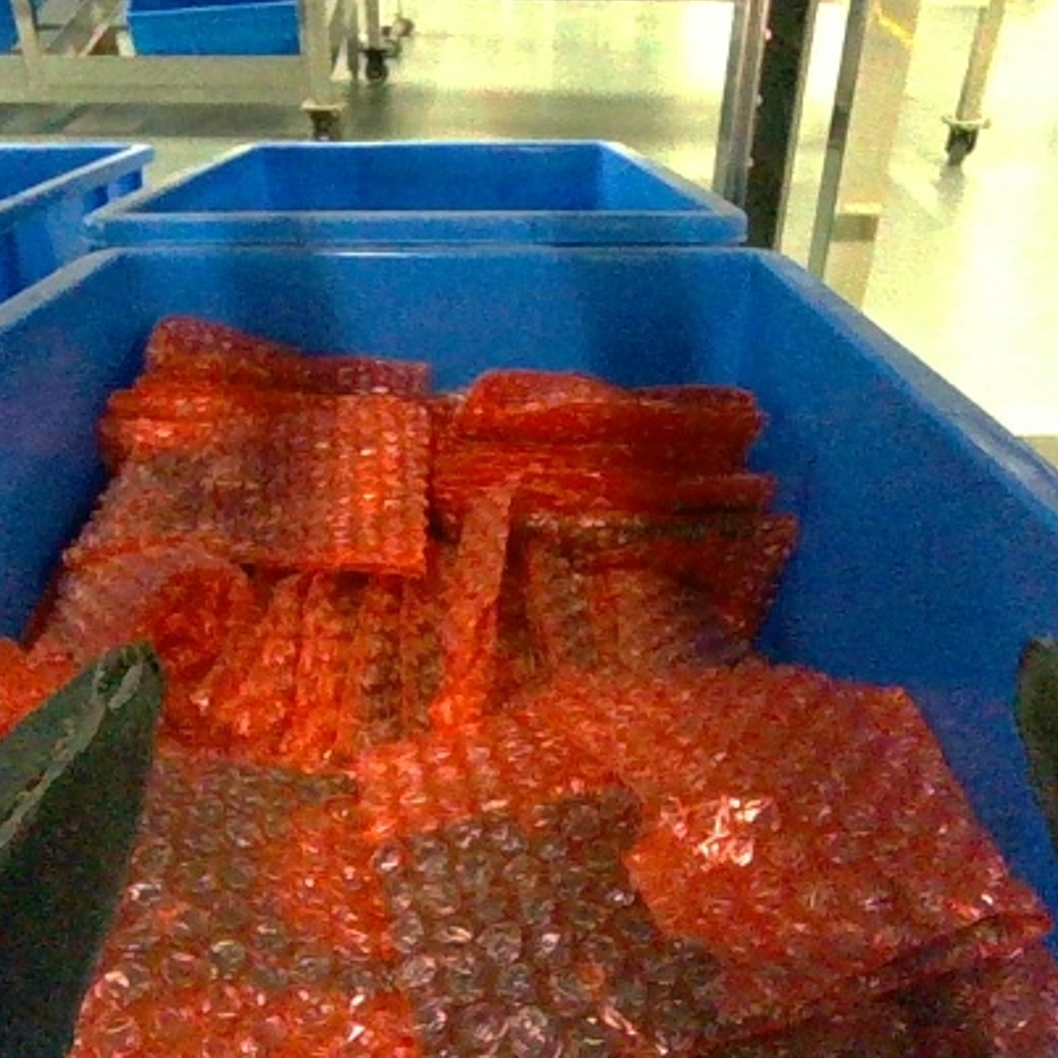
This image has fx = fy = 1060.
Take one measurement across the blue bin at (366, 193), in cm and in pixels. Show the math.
True size ~ 34.9 cm
Edge pixels: (132, 195), (709, 192)
Size in the image = sqrt((709 - 132)**2 + (195 - 192)**2) = 577 px
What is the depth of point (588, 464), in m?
0.452
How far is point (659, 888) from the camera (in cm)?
23.6
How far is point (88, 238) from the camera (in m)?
0.543
